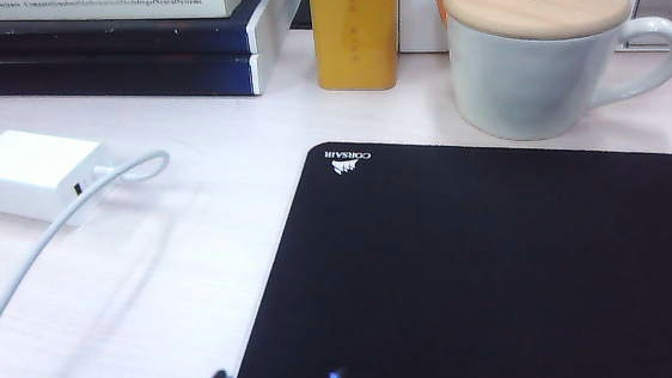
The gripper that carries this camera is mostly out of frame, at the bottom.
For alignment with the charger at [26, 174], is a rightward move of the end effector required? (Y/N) N
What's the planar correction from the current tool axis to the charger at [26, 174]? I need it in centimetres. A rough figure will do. left 16, down 8
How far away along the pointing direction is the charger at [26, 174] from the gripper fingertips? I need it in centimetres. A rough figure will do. 18
